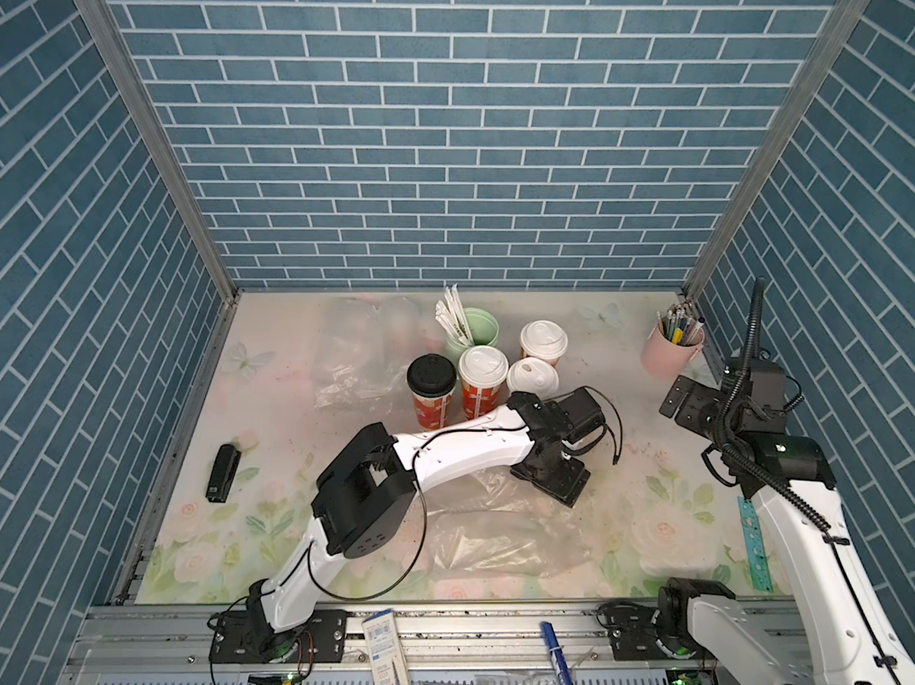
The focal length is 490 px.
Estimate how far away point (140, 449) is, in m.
0.910
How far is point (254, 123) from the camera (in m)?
0.931
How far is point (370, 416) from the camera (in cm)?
100.0
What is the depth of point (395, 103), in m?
0.902
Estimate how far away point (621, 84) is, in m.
0.883
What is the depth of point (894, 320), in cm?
71.5
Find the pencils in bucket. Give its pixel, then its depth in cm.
(683, 325), 96.5 cm
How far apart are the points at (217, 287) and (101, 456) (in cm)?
52.7
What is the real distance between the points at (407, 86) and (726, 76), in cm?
57.3
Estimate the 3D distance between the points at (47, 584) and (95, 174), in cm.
62.5
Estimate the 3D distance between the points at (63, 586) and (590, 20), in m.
1.204
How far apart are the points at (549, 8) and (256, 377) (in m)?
0.901
